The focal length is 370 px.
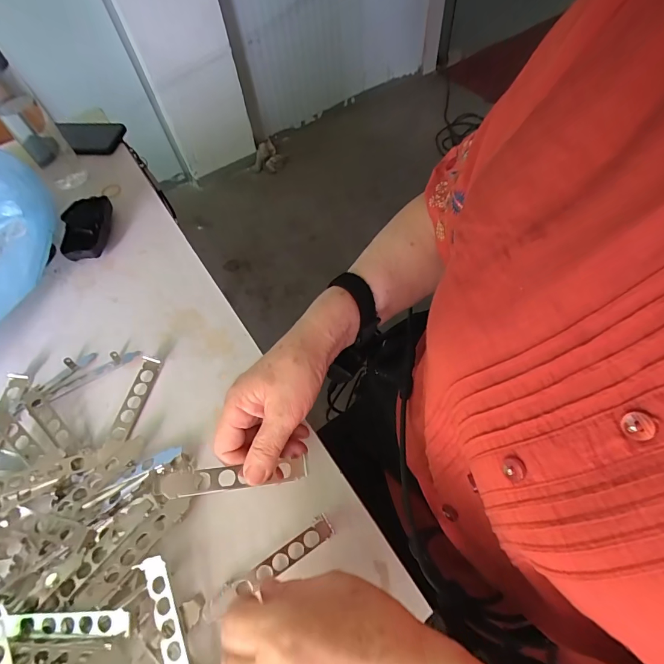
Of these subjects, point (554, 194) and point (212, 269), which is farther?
point (212, 269)

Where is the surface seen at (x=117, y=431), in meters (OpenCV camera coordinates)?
(-0.220, 0.102, 0.383)

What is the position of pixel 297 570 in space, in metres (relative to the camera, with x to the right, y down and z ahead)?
(-0.028, 0.200, 0.313)

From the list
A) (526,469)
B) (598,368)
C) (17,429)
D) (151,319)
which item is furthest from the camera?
(151,319)

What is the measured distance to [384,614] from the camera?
0.215 metres

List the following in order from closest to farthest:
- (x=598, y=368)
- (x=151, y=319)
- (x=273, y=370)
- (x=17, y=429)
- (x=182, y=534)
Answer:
(x=598, y=368) → (x=273, y=370) → (x=182, y=534) → (x=17, y=429) → (x=151, y=319)

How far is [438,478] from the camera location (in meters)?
0.294

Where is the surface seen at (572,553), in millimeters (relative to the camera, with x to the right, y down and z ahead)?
(114, 105, 177)

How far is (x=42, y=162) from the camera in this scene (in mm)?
566

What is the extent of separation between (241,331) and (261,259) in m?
1.029

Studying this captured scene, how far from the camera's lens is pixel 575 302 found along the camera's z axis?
180mm

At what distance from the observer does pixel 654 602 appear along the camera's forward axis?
0.158 metres

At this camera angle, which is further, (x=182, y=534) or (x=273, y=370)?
(x=182, y=534)

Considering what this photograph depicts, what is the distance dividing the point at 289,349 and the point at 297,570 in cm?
18.6

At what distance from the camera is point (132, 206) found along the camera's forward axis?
56.4cm

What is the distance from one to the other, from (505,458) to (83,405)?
412 mm

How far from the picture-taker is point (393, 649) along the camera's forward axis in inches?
7.89

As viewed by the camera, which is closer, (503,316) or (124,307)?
(503,316)

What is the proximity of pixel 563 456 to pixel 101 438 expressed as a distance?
1.357 ft

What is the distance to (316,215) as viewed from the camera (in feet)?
5.311

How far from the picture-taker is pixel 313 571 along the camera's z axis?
1.023 feet

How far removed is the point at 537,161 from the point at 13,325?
0.592m

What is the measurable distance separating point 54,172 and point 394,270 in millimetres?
576
